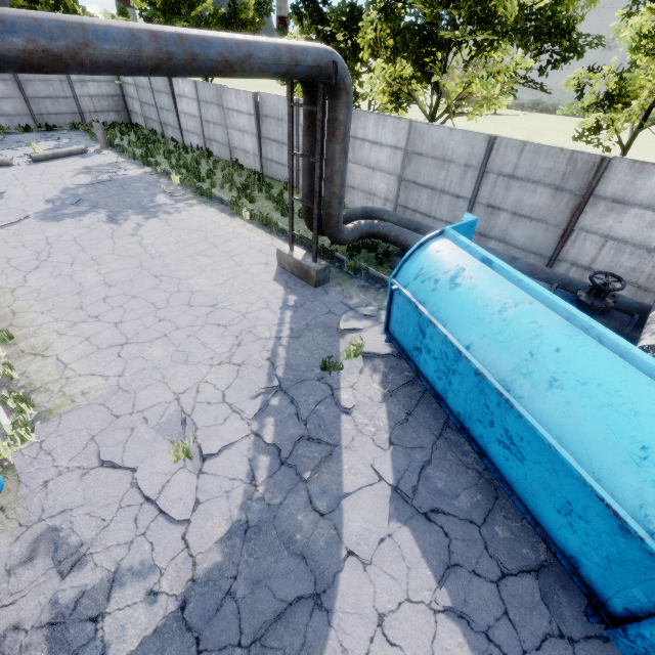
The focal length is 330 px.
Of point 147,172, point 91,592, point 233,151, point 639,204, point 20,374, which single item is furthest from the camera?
point 233,151

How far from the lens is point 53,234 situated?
36.3 feet

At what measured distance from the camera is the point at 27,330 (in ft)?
24.4

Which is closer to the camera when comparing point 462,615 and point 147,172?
point 462,615

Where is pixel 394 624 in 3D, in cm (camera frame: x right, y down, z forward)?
(80, 356, 392)

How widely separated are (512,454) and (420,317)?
2.47 metres

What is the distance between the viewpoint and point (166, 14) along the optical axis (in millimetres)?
18141

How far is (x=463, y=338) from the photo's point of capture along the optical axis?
191 inches

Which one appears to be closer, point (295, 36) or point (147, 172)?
point (147, 172)

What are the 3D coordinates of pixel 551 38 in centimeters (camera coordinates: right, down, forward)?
(799, -1032, 1170)

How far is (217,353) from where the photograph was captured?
7230 mm

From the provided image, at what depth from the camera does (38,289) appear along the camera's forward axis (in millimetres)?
8656

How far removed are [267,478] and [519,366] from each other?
4.01 metres

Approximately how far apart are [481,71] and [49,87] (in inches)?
1104

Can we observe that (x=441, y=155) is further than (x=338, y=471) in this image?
Yes

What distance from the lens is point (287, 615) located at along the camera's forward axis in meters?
3.93

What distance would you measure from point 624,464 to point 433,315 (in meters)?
2.89

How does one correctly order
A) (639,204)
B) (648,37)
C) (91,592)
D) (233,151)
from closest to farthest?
(91,592) → (639,204) → (648,37) → (233,151)

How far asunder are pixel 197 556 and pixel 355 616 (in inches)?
84.6

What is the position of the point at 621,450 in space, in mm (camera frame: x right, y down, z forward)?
(2937, 1231, 3270)

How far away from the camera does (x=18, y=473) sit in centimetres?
500

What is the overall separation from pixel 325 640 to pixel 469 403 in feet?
11.5

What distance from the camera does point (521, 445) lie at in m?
4.20
